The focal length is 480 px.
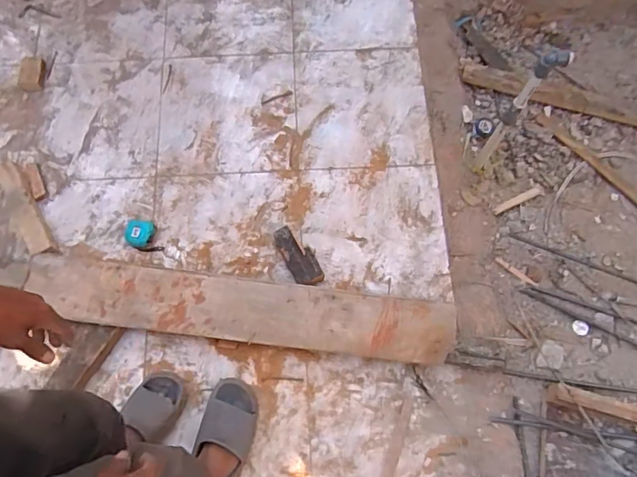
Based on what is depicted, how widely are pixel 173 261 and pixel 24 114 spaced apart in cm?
70.3

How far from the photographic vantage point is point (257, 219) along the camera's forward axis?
1323mm

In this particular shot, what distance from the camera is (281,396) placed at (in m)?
1.16

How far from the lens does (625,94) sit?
1.54 m

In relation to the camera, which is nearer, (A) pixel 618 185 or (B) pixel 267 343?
(B) pixel 267 343

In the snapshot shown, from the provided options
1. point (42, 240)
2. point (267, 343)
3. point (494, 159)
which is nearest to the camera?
point (267, 343)

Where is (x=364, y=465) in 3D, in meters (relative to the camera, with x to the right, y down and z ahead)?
(0.106, 0.527, 1.114)

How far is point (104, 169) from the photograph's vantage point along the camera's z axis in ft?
4.55

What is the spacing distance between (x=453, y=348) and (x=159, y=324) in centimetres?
69.9

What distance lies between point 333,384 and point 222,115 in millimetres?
830

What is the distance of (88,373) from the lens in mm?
1169

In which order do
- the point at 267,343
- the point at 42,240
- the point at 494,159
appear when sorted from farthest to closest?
the point at 494,159, the point at 42,240, the point at 267,343

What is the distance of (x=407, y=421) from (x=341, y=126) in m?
0.82

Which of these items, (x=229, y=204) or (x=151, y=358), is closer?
(x=151, y=358)

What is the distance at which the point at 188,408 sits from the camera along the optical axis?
1156mm

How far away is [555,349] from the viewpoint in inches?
49.93

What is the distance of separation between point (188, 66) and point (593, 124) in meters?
1.25

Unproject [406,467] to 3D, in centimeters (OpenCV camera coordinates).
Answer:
(20.3, 53.0, 111.8)

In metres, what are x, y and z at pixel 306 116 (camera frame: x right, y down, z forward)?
(-0.037, -0.364, 1.446)

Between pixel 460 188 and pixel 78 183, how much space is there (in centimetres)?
109.5

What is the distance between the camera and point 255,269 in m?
1.27

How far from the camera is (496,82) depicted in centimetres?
152.2

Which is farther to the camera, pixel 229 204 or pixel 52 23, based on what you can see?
pixel 52 23
